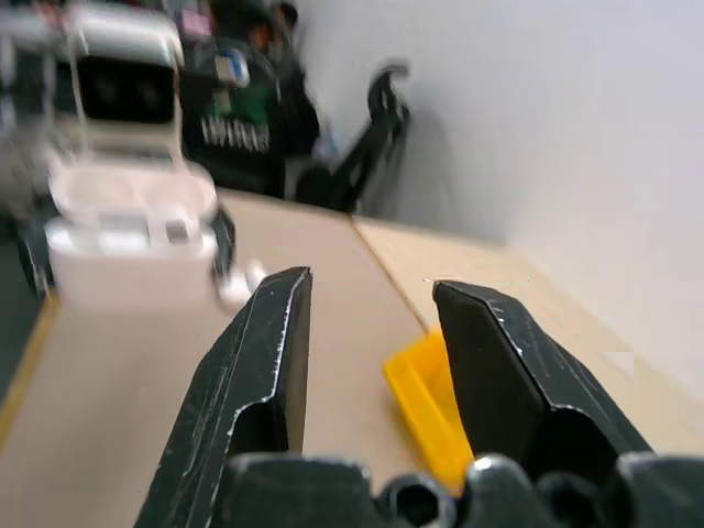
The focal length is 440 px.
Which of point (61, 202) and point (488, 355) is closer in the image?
point (488, 355)

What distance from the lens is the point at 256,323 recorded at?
0.069 meters

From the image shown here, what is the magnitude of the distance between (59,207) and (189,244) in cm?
5.4

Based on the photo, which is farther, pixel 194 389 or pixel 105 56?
pixel 105 56

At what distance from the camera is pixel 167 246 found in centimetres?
14.9

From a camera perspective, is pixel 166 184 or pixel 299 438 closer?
pixel 299 438

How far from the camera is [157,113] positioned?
0.209 m

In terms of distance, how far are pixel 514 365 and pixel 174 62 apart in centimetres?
19.9

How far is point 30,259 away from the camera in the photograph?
0.153m

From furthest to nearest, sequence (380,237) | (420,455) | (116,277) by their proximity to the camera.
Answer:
(380,237) → (420,455) → (116,277)

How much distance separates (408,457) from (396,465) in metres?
0.017

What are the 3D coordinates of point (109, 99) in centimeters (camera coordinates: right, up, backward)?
(-10.8, 7.4, -19.7)

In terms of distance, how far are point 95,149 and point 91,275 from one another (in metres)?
0.089

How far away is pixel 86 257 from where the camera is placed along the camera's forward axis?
139 millimetres

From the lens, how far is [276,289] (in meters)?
0.078

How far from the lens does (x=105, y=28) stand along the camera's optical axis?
0.594 feet

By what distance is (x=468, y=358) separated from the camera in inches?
3.24

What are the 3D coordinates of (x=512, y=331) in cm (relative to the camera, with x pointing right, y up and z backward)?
(2.7, -1.1, -7.0)

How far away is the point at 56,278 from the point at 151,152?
92 millimetres

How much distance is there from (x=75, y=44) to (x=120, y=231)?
9.4 centimetres

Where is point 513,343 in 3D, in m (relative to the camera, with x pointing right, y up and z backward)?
(0.026, -0.013, -0.068)

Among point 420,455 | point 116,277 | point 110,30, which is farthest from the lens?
point 420,455

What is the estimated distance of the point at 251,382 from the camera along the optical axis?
60 millimetres
